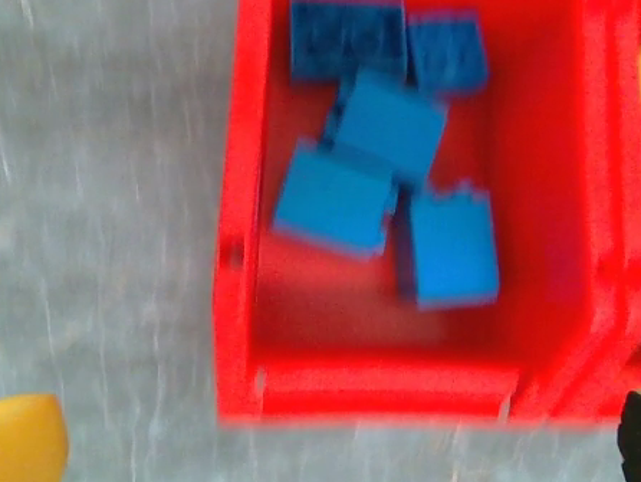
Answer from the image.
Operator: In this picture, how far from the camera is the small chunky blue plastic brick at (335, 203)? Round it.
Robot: 8 inches.
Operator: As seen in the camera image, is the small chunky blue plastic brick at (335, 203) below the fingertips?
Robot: No.
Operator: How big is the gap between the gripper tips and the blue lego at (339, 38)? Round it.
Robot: 7 inches.
